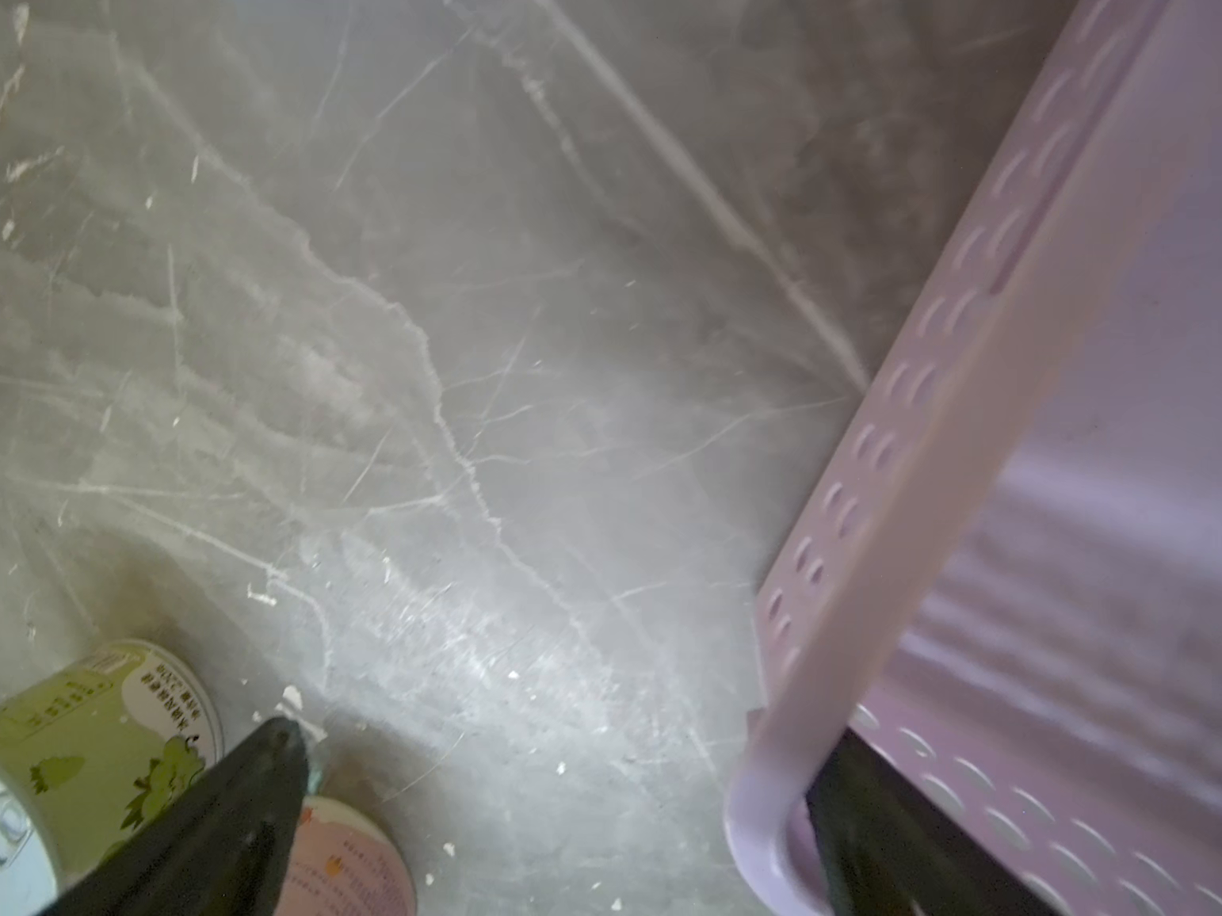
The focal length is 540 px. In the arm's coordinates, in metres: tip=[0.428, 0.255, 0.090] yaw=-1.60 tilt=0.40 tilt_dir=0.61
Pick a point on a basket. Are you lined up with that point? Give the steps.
Basket: pixel (1026, 584)
Spot straight below the gripper: (607, 573)
Offset right in the image ≈ 0.113 m
Offset up in the image ≈ 0.008 m, after correcting for the viewing angle (in raw pixels, the point is below the landing spot)
Image right, in the arm's axes = (cos(yaw), sin(yaw)) = (cos(-1.60), sin(-1.60)) = (-0.029, -1.000)
Image up, in the arm's axes = (-sin(yaw), cos(yaw)) = (1.000, -0.029)
Move = offset right · image right + offset up · image up = 0.113 · (-0.029, -1.000) + 0.008 · (1.000, -0.029) = (0.005, -0.113) m
Target = tip + move = (0.428, 0.255) + (0.005, -0.113) = (0.433, 0.142) m
Length of the move = √(0.005² + (-0.113)²) = 0.113 m
Lined up (within 0.02 m)? 0.113 ≥ 0.02, so no
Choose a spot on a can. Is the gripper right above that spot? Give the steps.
Can: pixel (12, 802)
Spot straight below the gripper: (607, 573)
Offset right in the image ≈ -0.183 m
Offset up in the image ≈ -0.069 m
Image right, in the arm's axes = (cos(yaw), sin(yaw)) = (cos(-1.60), sin(-1.60)) = (-0.029, -1.000)
Image up, in the arm's axes = (-sin(yaw), cos(yaw)) = (1.000, -0.029)
Move = offset right · image right + offset up · image up = -0.183 · (-0.029, -1.000) + (-0.069) · (1.000, -0.029) = (-0.064, 0.185) m
Target = tip + move = (0.428, 0.255) + (-0.064, 0.185) = (0.364, 0.440) m
Length of the move = √((-0.064)² + 0.185²) = 0.196 m
Lined up (within 0.02 m)? 0.196 ≥ 0.02, so no
